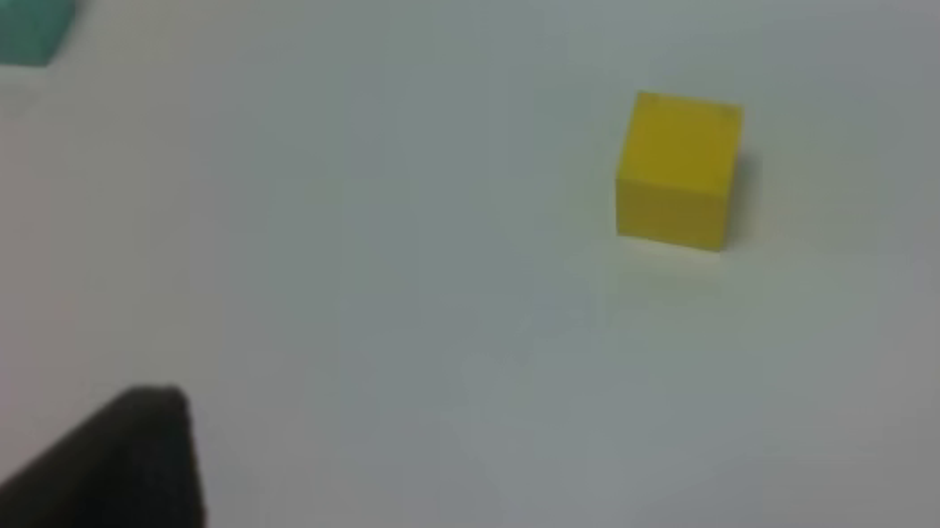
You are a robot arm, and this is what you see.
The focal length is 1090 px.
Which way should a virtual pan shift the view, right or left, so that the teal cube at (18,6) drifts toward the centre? Left.
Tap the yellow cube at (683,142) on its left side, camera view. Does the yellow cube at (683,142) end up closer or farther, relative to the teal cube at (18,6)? Farther.
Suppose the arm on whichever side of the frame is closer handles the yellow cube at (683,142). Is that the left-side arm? No.
